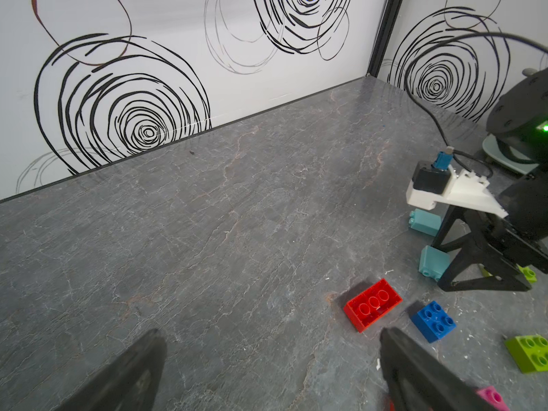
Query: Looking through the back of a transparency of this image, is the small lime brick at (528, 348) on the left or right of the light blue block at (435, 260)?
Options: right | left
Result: left
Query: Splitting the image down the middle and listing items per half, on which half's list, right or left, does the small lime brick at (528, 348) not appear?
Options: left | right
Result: left
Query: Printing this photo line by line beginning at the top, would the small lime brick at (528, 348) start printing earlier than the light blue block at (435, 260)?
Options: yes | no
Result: no
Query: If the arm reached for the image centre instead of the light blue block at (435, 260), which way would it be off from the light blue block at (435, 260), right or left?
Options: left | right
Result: left
